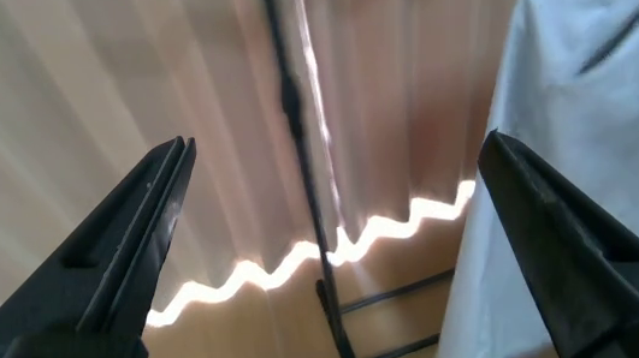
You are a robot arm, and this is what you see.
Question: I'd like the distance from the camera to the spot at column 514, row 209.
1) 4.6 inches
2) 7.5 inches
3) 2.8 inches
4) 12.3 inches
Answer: 1)

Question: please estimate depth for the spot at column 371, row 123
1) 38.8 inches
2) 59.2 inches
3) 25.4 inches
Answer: 1)

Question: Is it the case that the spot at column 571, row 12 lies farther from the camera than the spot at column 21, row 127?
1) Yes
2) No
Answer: 2)

